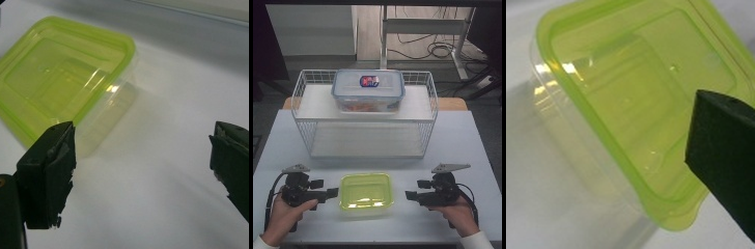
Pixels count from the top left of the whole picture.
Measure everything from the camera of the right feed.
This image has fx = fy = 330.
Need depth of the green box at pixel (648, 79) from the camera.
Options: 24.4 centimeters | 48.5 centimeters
24.4 centimeters
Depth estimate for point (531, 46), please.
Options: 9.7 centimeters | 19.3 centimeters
19.3 centimeters
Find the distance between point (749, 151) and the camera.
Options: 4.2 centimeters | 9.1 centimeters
9.1 centimeters
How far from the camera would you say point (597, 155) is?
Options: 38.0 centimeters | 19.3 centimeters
19.3 centimeters
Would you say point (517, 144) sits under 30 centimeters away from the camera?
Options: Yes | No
Yes
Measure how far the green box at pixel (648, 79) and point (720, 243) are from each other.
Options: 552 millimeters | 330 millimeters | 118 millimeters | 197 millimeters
118 millimeters
